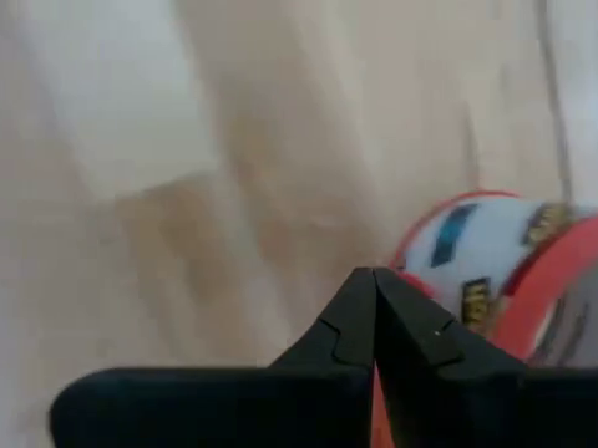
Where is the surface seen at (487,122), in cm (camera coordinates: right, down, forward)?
(7.6, -4.1, 15.4)

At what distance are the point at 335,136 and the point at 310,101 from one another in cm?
1.5

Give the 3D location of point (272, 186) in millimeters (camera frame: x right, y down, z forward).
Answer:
(-9, -13, 139)

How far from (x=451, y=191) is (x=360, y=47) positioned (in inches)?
2.54

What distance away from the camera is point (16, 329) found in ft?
0.422

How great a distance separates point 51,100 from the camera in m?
0.121

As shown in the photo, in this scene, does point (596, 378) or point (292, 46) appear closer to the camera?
point (596, 378)

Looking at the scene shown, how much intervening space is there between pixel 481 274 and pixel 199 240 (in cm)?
8.9

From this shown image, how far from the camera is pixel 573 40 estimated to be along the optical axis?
0.157m

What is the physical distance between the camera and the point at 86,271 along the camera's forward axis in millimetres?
130

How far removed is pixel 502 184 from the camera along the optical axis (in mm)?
160

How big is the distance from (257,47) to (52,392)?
128 millimetres

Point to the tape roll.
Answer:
(560, 286)

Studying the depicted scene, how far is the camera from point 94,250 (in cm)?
13.0

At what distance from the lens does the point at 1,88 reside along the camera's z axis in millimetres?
118

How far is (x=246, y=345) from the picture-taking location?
146mm

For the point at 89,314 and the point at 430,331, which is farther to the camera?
the point at 89,314
